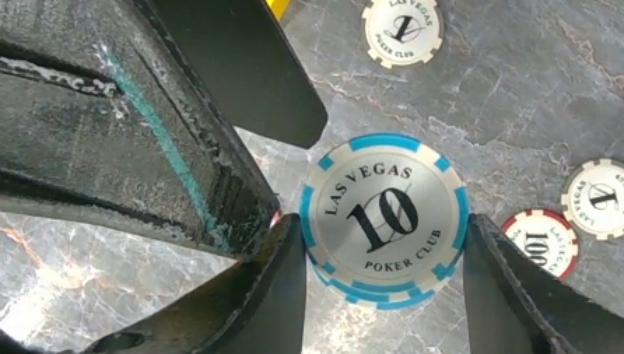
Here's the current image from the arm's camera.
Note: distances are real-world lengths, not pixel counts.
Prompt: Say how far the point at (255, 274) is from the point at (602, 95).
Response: ~22.9 cm.

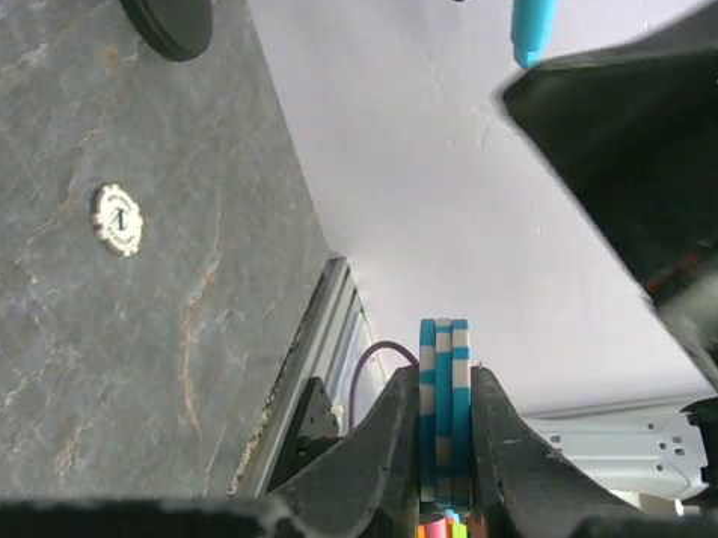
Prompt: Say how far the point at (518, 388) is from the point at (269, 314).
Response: ~41.8 cm.

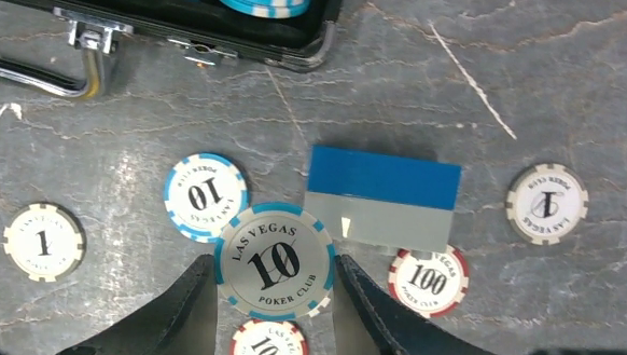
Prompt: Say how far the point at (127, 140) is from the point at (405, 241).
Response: ~13.9 cm.

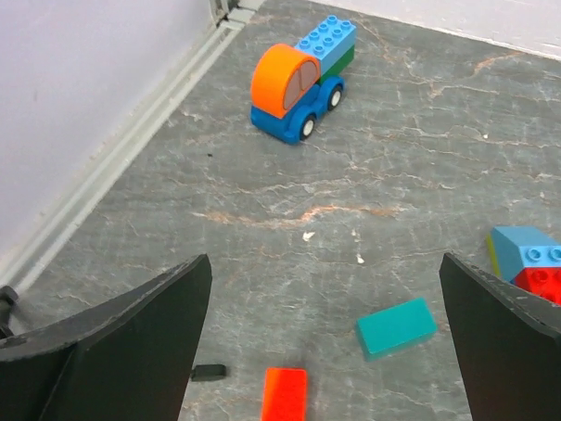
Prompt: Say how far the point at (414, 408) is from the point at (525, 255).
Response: ~12.8 cm.

